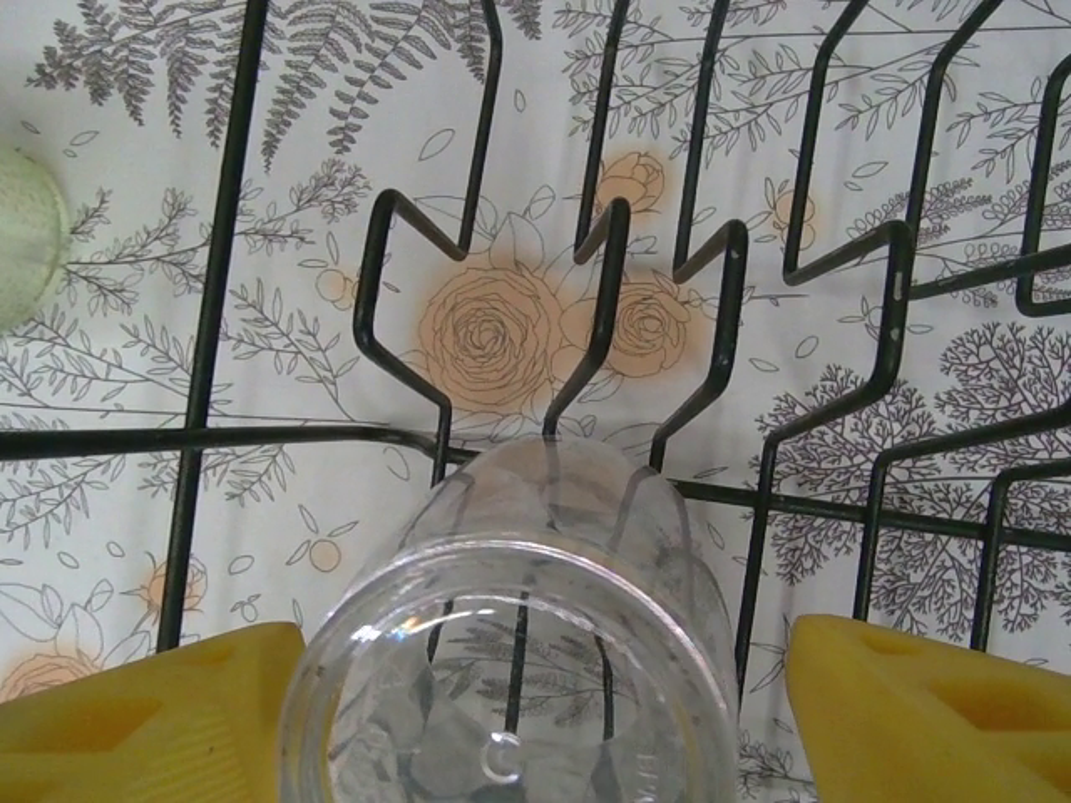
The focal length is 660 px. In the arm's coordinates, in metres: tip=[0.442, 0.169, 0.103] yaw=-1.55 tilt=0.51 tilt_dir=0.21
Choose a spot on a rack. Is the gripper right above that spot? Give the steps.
Rack: at (194, 442)
Spot straight below the gripper: (548, 649)
Offset right in the image: about -0.067 m
Offset up in the image: about 0.031 m
Image right, in the arm's axes = (cos(yaw), sin(yaw)) = (cos(-1.55), sin(-1.55)) = (0.021, -1.000)
Image up, in the arm's axes = (-sin(yaw), cos(yaw)) = (1.000, 0.021)
Move = offset right * image right + offset up * image up = -0.067 * (0.021, -1.000) + 0.031 * (1.000, 0.021) = (0.030, 0.068) m
Goal = tip + move = (0.442, 0.169) + (0.030, 0.068) = (0.472, 0.237) m
Length of the move = sqrt(0.030^2 + 0.068^2) = 0.074 m
Lined up (within 0.02 m)? 0.074 >= 0.02, so no
